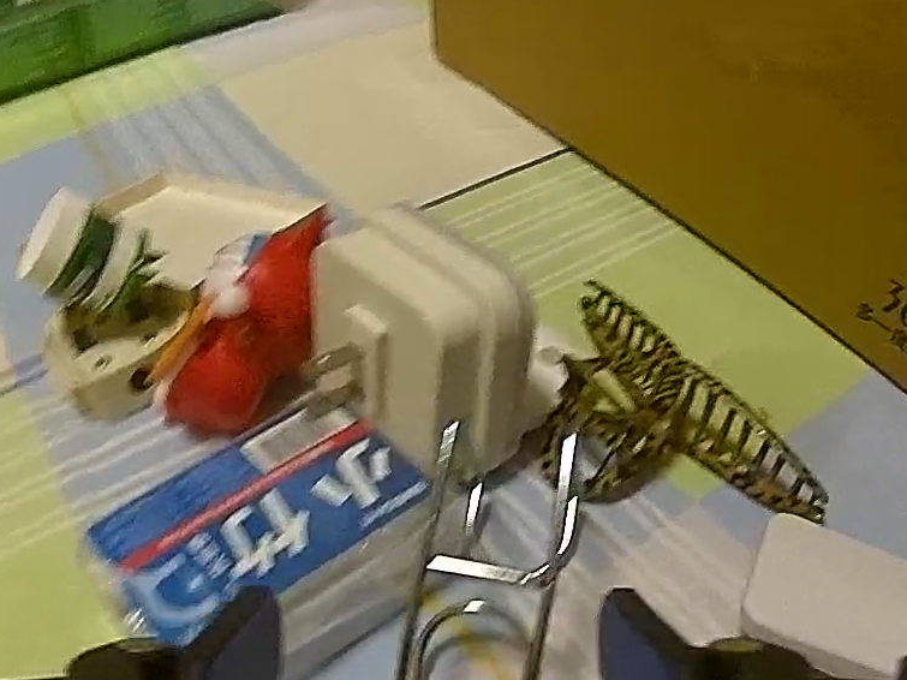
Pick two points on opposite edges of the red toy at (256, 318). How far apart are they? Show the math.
Real span ~ 7.7 cm
Opposite edges: (197, 430), (314, 211)
Apparent span = sqrt((314 - 197)**2 + (430 - 211)**2) = 248 px
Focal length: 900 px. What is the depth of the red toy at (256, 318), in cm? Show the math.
Depth = focal length * real span / apparent span = 900 * 7.7 / 248 = 27.9 cm
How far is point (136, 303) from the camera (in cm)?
28.0
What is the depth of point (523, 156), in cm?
39.1
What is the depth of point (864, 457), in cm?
25.3
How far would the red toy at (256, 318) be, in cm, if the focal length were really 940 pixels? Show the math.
Depth = focal length * real span / apparent span = 940 * 7.7 / 248 = 29.2 cm
